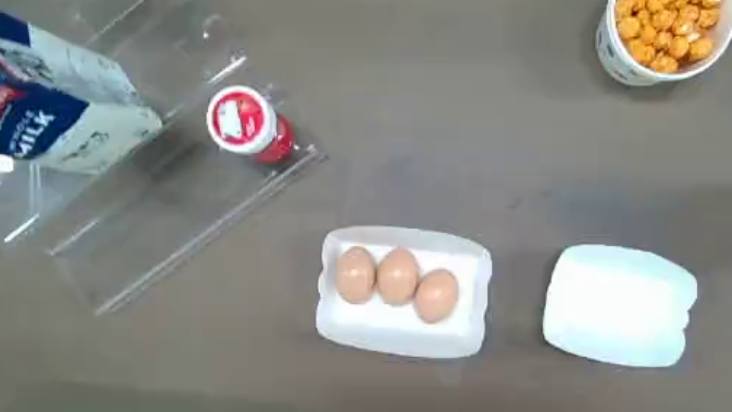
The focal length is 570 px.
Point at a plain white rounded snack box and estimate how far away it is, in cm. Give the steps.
Pixel: (622, 306)
Opposite edges: (546, 291), (689, 319)
Size in the image = √((689 − 546)² + (319 − 291)²) = 146 px
Actual size ≈ 15.2 cm
Depth = focal length × actual size / size in the image = 570 × 15.2 / 146 = 59.3 cm
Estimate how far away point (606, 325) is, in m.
0.584
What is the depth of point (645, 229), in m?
0.592
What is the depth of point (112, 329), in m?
0.607
